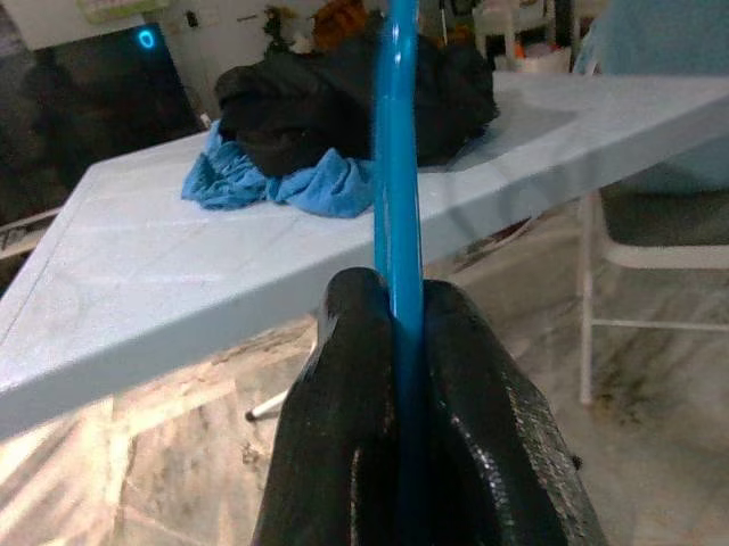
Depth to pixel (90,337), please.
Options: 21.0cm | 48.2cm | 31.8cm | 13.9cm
31.8cm
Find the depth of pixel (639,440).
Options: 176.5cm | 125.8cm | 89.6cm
89.6cm
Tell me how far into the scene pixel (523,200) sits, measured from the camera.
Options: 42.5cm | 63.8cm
42.5cm
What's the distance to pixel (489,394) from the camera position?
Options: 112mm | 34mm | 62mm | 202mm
62mm
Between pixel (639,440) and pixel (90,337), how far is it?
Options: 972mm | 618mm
972mm
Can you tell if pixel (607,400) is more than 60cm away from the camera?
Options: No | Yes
Yes
